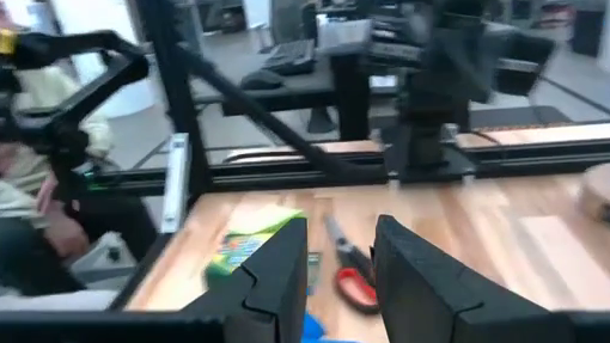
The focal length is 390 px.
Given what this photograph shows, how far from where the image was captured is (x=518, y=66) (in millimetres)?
400

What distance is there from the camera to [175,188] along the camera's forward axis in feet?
1.88

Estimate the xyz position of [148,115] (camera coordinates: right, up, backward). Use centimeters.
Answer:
(-151.6, 54.6, -371.1)

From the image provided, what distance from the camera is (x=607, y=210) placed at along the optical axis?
1.465ft

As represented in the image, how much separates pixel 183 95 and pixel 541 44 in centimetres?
45.9

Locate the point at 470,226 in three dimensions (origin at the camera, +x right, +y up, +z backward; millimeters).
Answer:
(207, -69, -485)

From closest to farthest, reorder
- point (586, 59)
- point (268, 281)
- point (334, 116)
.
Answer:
point (268, 281)
point (334, 116)
point (586, 59)

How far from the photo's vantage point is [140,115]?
147.64 inches

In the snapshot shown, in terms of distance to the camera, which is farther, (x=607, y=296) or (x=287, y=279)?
(x=607, y=296)

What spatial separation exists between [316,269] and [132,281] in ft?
0.72

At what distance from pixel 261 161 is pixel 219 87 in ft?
0.53

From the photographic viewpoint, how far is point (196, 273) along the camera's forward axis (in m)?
0.46

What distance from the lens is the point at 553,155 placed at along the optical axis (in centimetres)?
59.6

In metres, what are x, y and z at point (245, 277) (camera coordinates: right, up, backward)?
(-0.011, -0.019, -0.069)

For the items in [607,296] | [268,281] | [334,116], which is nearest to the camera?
[268,281]

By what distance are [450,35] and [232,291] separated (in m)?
0.37

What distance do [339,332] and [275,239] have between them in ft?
1.01

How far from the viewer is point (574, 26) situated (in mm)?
4231

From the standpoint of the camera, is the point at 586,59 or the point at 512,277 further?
the point at 586,59

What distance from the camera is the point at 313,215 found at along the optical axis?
0.55 meters

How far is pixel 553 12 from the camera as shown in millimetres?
4613

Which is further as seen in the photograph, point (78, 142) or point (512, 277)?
point (78, 142)

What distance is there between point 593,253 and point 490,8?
0.28 metres
